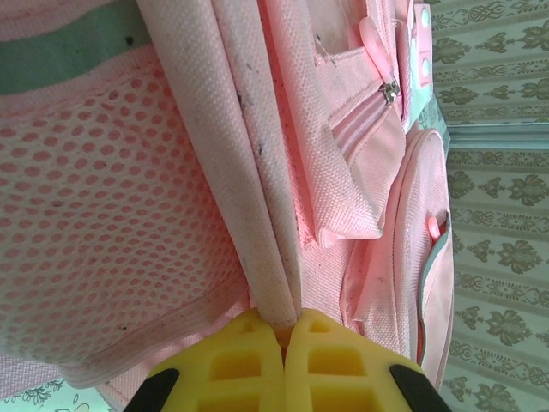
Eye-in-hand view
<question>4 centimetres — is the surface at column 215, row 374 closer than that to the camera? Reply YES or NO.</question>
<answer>NO</answer>
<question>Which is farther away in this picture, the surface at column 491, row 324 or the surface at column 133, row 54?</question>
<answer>The surface at column 491, row 324</answer>
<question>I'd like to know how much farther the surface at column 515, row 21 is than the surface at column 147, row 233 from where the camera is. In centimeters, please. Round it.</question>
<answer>Around 39 centimetres</answer>
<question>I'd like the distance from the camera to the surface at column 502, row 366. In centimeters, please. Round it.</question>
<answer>Around 63 centimetres</answer>
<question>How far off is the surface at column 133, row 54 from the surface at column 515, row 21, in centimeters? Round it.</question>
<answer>Around 58 centimetres</answer>
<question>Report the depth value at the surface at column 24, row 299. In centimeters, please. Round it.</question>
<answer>Around 6 centimetres</answer>
